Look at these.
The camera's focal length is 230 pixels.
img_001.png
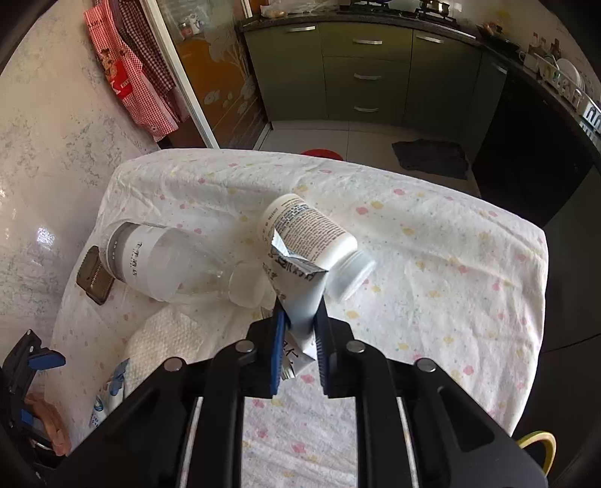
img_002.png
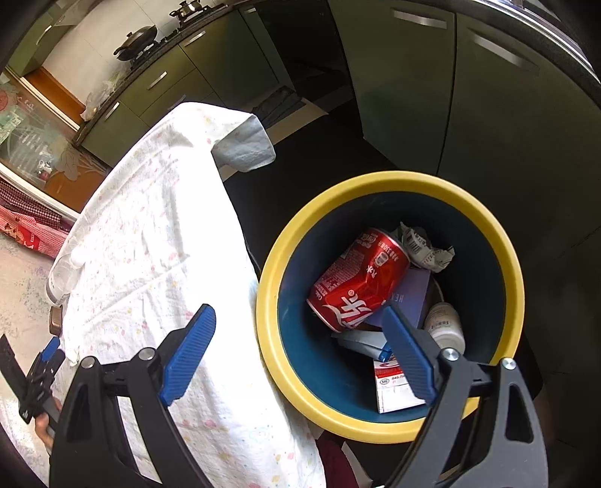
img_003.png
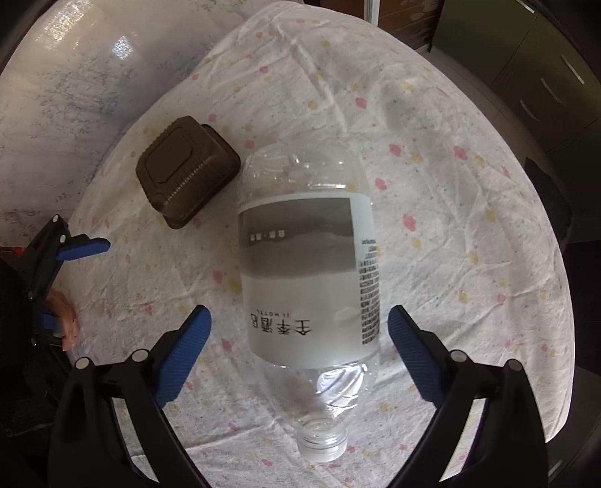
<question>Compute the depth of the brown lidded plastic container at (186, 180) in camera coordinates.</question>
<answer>Around 11.4 cm.</answer>
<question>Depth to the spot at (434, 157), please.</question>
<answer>Around 10.8 cm.</answer>
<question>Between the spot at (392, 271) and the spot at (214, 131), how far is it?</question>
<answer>Around 14.6 cm.</answer>
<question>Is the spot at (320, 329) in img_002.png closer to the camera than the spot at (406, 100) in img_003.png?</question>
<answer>No.</answer>
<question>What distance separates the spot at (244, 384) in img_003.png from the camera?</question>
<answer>Around 11.9 cm.</answer>
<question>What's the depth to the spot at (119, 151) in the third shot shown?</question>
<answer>Around 16.5 cm.</answer>
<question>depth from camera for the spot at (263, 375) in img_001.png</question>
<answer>Around 7.0 cm.</answer>
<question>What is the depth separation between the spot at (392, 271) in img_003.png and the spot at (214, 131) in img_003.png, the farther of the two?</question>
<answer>Around 2.7 cm.</answer>
